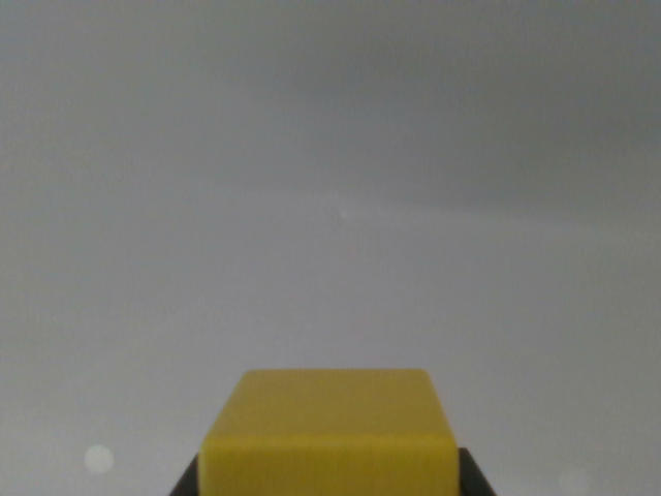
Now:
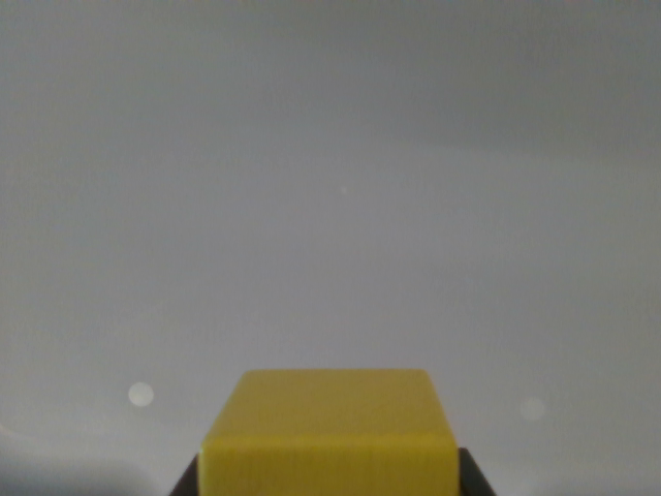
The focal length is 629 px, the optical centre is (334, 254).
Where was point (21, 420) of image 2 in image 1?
out of view
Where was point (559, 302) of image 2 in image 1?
[607, 353]
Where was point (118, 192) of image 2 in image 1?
[71, 216]
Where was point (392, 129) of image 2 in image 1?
[405, 141]
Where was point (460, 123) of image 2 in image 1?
[487, 134]
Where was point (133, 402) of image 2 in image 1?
[89, 470]
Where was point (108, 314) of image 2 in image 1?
[60, 362]
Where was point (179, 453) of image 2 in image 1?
out of view
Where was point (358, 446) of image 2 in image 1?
moved
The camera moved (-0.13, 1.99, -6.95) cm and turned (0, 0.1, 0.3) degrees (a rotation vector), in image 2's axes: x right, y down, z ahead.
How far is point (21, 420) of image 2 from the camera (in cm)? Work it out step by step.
Match in image 1: out of view, so can't triangulate
Estimated depth ≈ 41.6 cm
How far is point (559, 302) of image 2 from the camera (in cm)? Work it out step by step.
Match in image 1: (607, 353)
Lens distortion: small
Corrected for the turn = (607, 353) rotated by (0, -0.1, -0.3) degrees = (606, 351)
Shift in y = 351 - 302 = 49 px
Pixels from centre = 351 - 254 = 97 px
Depth = (focal length * move down - pixels from centre * move ahead) / shift = (629 * 1.99 - 97 * (-6.95)) / 49 = (1251.71 - (-674.15)) / 49 = 1925.86 / 49 = 39.3 cm
